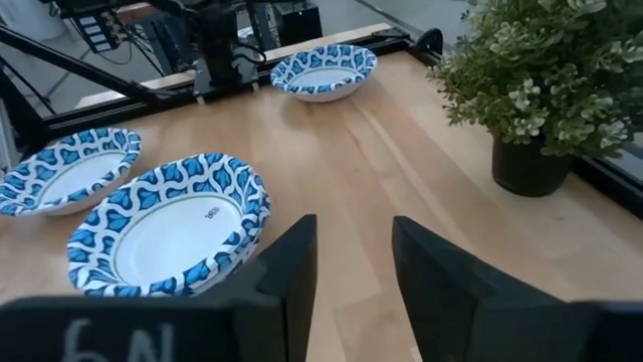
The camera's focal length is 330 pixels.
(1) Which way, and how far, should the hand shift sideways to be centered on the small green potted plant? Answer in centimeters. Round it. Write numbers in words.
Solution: fifteen centimetres right
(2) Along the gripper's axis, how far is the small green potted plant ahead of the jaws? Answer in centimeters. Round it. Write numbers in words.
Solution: fifteen centimetres
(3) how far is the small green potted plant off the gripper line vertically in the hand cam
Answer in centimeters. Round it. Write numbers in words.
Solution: four centimetres up
